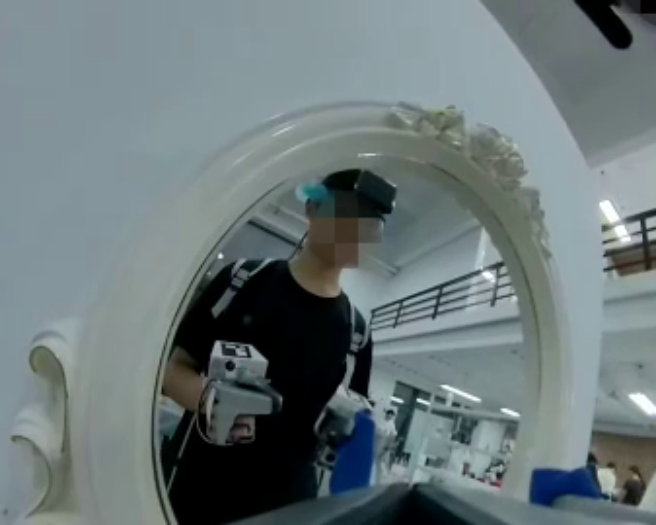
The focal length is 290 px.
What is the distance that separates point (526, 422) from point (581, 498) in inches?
11.62

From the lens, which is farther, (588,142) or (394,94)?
(588,142)

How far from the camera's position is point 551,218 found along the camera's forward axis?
0.472 m

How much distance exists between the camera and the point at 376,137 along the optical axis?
0.310 metres

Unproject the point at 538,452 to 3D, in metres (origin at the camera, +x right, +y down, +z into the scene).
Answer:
(0.291, 0.261, 0.285)

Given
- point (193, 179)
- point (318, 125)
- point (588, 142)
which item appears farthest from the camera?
point (588, 142)

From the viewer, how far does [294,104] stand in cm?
28.7

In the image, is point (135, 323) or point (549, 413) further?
point (549, 413)

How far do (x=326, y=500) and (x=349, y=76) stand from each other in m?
0.391

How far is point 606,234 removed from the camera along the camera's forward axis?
233.2cm

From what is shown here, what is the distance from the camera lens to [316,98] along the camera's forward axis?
0.298 metres

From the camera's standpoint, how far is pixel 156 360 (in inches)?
7.93

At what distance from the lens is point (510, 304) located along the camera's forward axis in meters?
2.859

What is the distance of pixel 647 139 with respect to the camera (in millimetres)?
2270

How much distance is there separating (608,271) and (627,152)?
69.48 inches

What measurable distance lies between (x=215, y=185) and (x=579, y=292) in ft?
2.081

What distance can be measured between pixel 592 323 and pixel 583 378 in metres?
0.150

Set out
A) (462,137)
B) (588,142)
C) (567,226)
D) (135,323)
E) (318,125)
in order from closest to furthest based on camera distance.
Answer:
(135,323) → (318,125) → (462,137) → (567,226) → (588,142)

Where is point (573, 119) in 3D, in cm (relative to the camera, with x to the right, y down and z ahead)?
(294.5, -207.4, 294.1)

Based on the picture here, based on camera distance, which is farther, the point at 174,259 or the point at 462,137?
the point at 462,137

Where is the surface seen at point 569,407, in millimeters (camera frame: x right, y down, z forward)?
(346, 198, 296)

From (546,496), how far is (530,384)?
0.294m

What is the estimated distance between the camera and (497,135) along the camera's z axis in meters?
0.351
